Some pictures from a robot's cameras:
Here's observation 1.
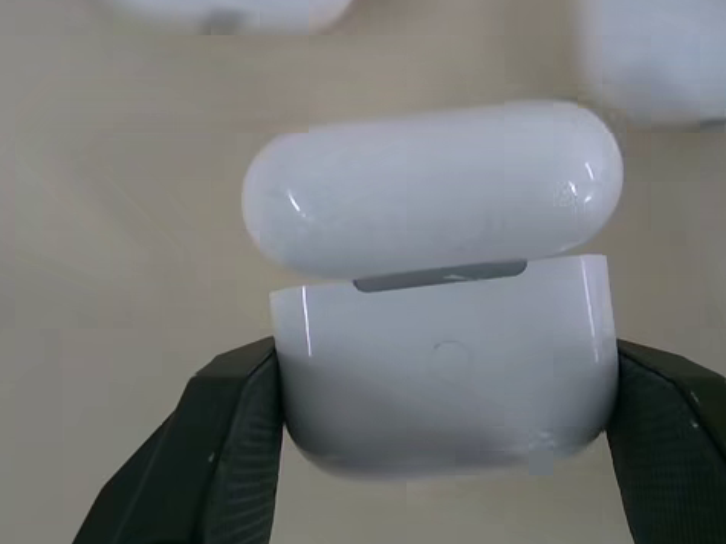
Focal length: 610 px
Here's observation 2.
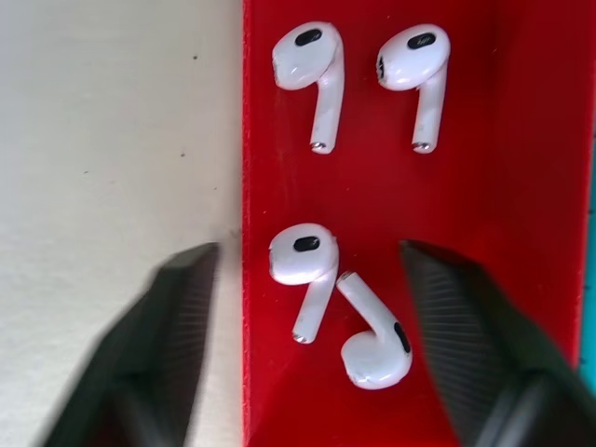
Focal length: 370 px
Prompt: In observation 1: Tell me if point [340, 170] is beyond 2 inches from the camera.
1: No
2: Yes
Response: 2: Yes

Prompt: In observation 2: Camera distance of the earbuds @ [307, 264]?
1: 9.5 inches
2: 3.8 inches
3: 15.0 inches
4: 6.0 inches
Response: 2: 3.8 inches

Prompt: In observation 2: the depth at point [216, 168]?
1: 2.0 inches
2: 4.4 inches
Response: 2: 4.4 inches

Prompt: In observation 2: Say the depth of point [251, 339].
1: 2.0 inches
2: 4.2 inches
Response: 2: 4.2 inches

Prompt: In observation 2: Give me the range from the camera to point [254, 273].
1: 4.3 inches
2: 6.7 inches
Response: 1: 4.3 inches

